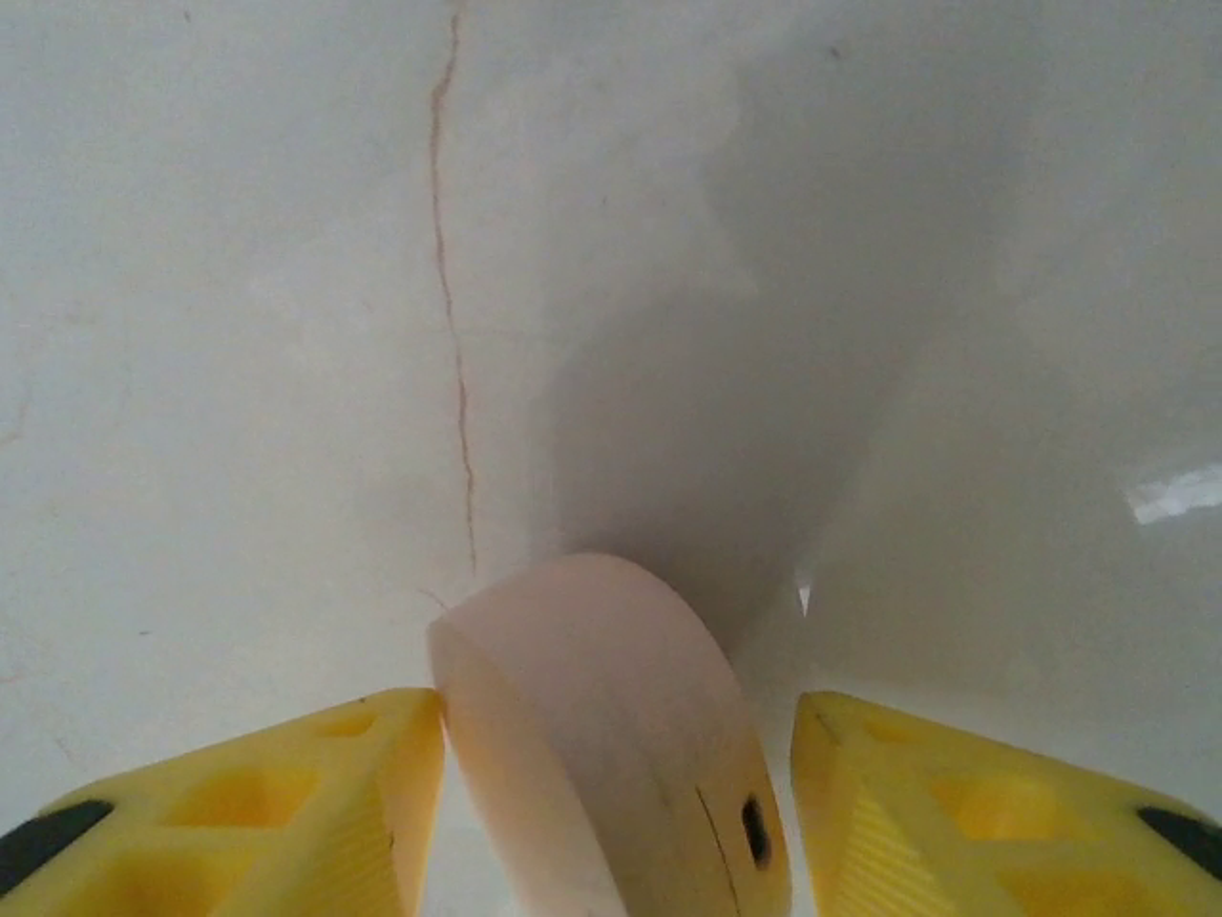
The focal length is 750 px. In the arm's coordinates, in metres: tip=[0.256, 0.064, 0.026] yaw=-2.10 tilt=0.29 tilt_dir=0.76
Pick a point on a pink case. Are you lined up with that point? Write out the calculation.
Pink case: pixel (611, 747)
Going straight down, the gripper lands at: (618, 726)
Error right in the image ≈ 0.005 m
Error up in the image ≈ 0.017 m (as if seen from straight overhead; perspective puts the point's pixel below the landing spot)
Image right, in the arm's axes = (cos(yaw), sin(yaw)) = (cos(-2.10), sin(-2.10)) = (-0.505, -0.863)
Image up, in the arm's axes = (-sin(yaw), cos(yaw)) = (0.863, -0.505)
Move = error right · image right + error up · image up = 0.005 · (-0.505, -0.863) + 0.017 · (0.863, -0.505) = (0.012, -0.013) m
Target = tip + move = (0.256, 0.064) + (0.012, -0.013) = (0.268, 0.051) m
Length of the move = √(0.012² + (-0.013)²) = 0.018 m
Lined up (within 0.02 m)? 0.018 < 0.02, so yes
